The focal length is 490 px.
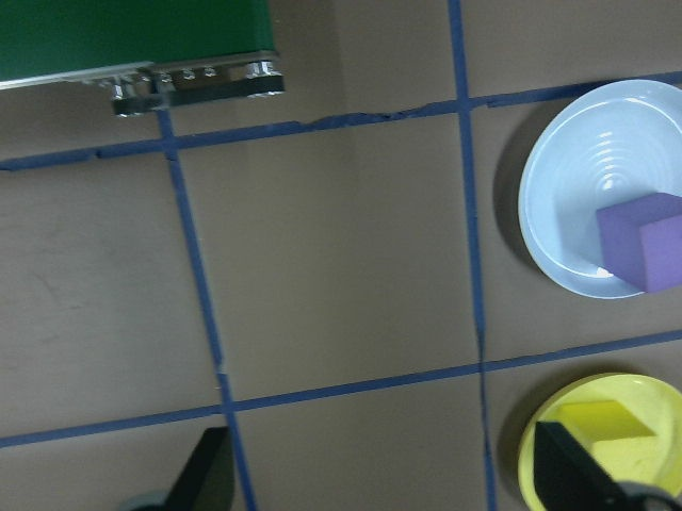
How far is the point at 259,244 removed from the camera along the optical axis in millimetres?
443

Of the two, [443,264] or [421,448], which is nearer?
[443,264]

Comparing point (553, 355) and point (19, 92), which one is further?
point (553, 355)

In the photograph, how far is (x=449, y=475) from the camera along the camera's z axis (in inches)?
20.69

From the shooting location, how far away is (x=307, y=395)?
1.598ft

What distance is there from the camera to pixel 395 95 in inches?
16.39

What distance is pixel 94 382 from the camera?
0.465 metres

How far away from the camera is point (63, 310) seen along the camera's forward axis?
444 millimetres

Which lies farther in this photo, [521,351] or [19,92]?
[521,351]

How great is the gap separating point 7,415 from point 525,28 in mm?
586

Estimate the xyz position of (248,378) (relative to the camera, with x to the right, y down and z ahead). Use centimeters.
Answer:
(-9.3, 12.0, 47.7)

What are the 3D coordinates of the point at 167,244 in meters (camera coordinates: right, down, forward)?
(-0.157, -0.009, 0.436)

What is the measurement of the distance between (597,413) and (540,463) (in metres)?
0.416

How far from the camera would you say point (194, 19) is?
322mm

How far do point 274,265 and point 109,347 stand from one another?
0.566ft

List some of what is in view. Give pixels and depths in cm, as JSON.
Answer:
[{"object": "purple block", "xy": [642, 240], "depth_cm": 39.9}, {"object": "yellow block", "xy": [602, 418], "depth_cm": 48.4}, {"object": "yellow plate", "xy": [639, 480], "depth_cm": 50.9}, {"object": "belt", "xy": [128, 32], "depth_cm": 32.0}, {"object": "pale blue plate", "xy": [565, 203], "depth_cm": 44.6}]

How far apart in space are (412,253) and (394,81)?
0.500ft

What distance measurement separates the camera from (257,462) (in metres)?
0.502
